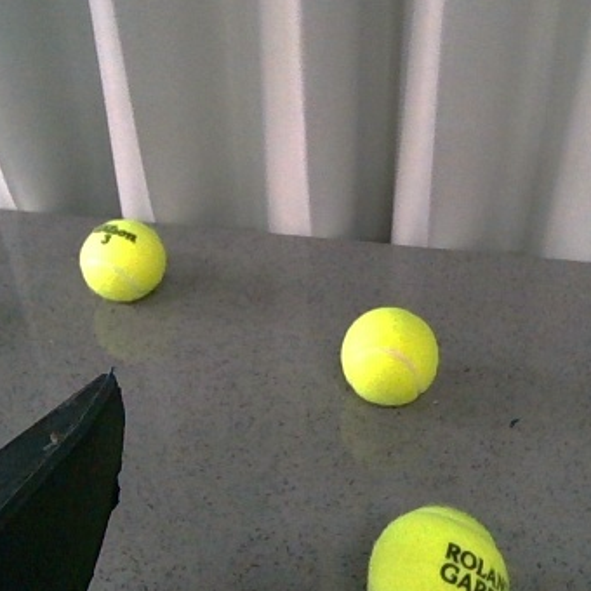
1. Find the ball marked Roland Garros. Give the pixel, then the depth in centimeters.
[437, 577], 29.7 cm
